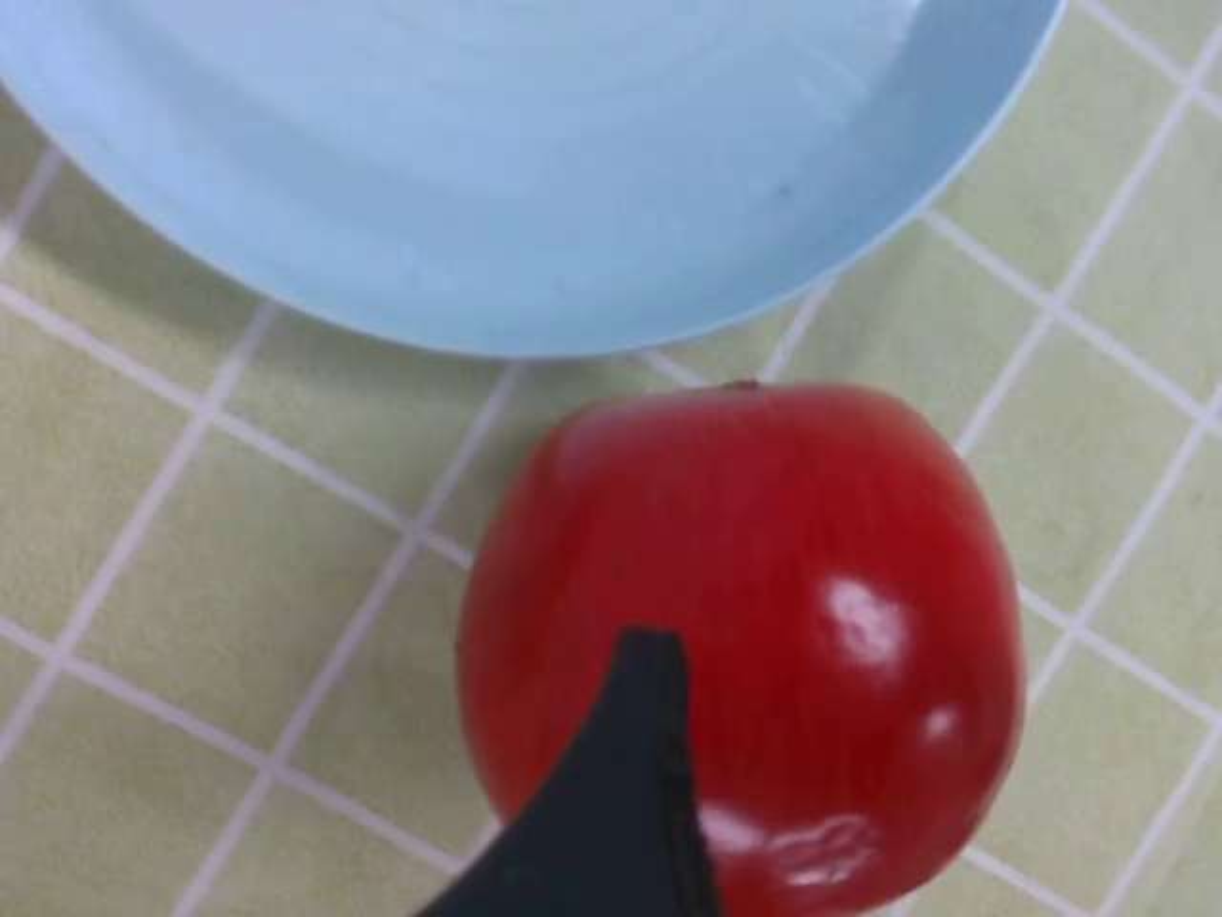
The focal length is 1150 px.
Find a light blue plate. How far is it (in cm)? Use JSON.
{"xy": [514, 153], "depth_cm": 19.1}
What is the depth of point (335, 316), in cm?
17.3
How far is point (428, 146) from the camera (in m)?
0.188
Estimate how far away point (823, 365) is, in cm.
20.8
